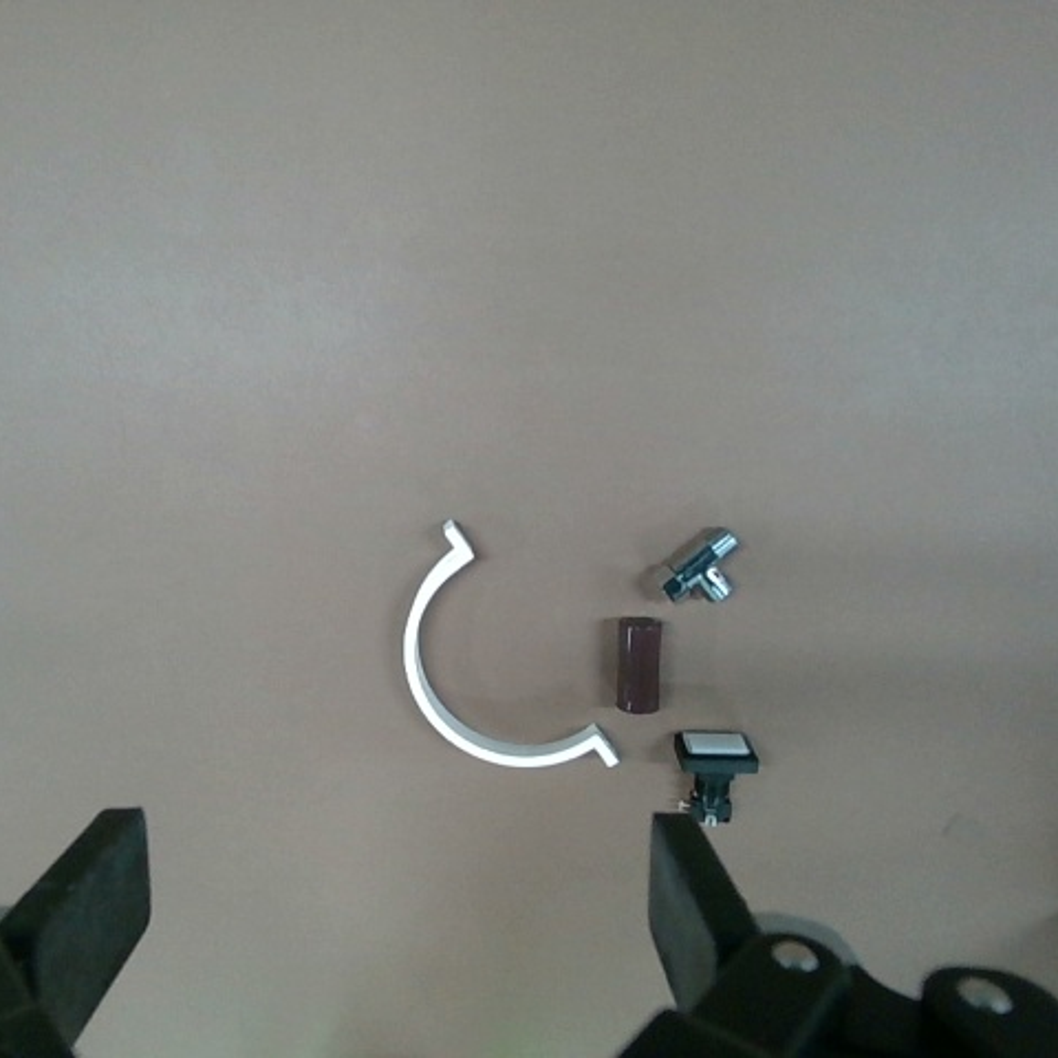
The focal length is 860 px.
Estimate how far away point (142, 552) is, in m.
0.600
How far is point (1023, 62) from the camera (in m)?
0.526
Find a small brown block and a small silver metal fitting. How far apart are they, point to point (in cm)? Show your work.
Small brown block: pixel (635, 666), depth ≈ 56.9 cm
Small silver metal fitting: pixel (704, 565), depth ≈ 56.4 cm
Gap in the image plane ≈ 8.1 cm
Depth gap = 56.9 - 56.4 = 0.5 cm
Straight-line distance = sqrt(gap in the image plane^2 + depth gap^2) = sqrt(8.1^2 + 0.5^2) = 8.1 cm
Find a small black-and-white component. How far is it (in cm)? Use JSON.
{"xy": [713, 761], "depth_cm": 56.8}
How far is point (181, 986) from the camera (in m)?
0.646
